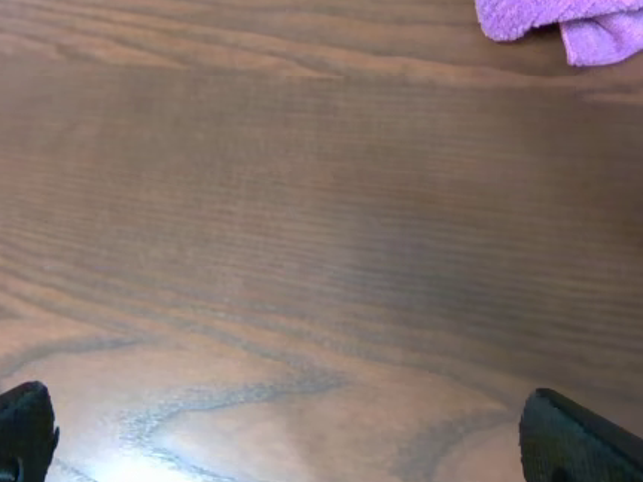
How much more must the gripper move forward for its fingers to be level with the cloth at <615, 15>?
0.219 metres.
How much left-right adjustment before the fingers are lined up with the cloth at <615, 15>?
Right 0.181 metres.
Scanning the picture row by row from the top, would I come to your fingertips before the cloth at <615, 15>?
No.
